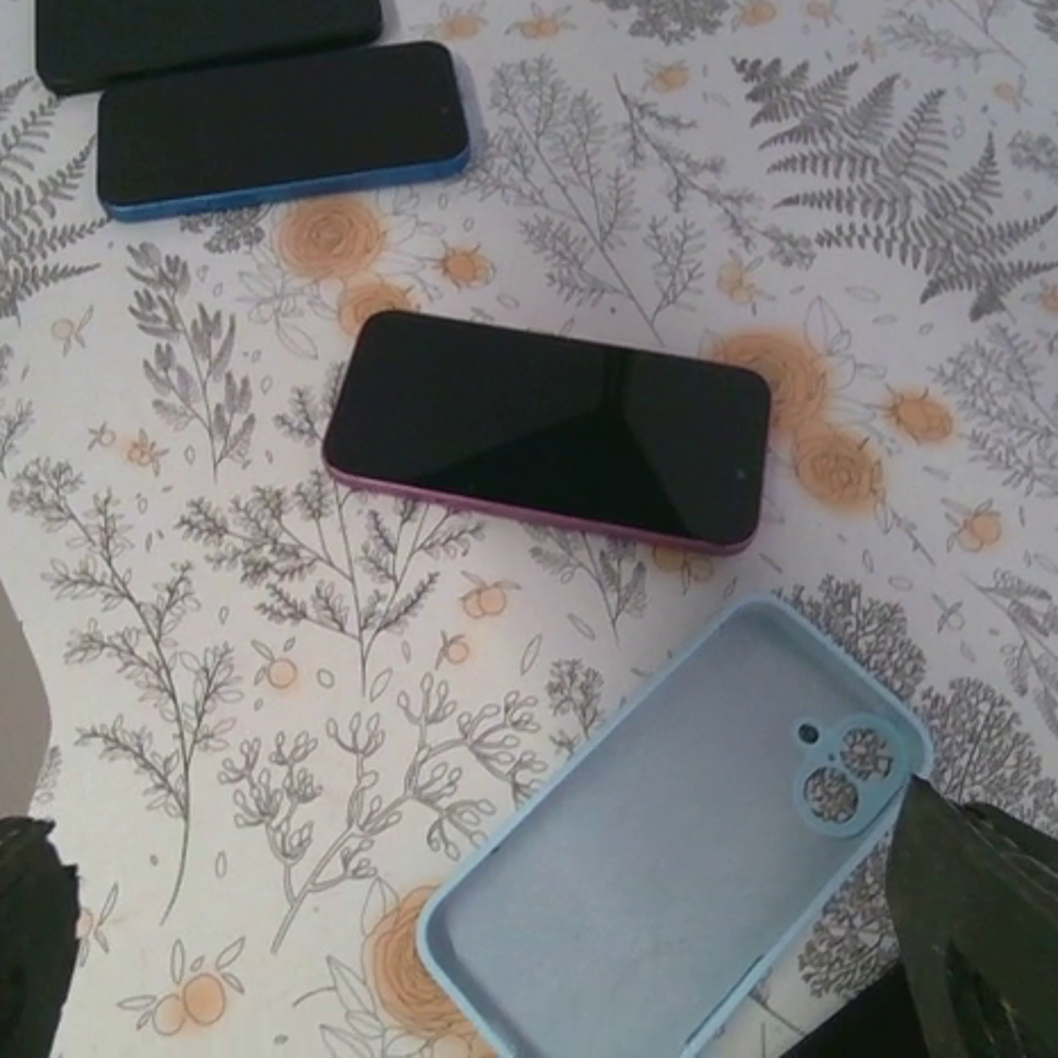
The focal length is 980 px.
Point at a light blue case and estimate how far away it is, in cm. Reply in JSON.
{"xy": [648, 886], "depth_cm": 27.9}
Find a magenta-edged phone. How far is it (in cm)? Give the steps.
Location: (559, 432)
Endpoints: (338, 393), (763, 466)
Span in pixels = √((763 - 338)² + (466 - 393)²) = 431 px
Actual span ≈ 14.6 cm
Distance = focal length × actual span / span in pixels = 980 × 14.6 / 431 = 33.2 cm
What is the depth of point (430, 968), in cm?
25.9
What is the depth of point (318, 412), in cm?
34.4
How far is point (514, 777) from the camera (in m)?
0.292
